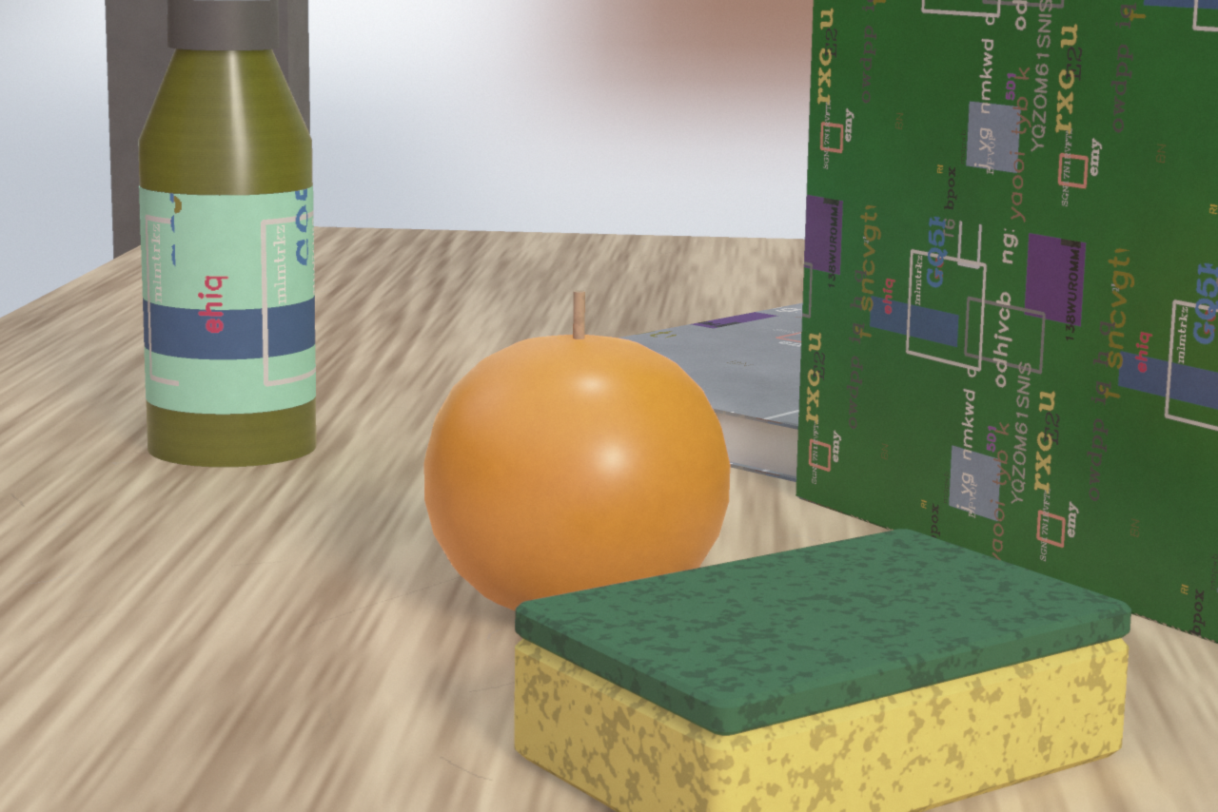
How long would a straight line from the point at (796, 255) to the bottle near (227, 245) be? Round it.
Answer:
45 cm
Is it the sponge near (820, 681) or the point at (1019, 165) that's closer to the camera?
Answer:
the sponge near (820, 681)
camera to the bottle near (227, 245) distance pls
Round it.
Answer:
59 cm
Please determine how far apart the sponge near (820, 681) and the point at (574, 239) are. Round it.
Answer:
70 cm
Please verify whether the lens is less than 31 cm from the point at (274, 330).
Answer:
no
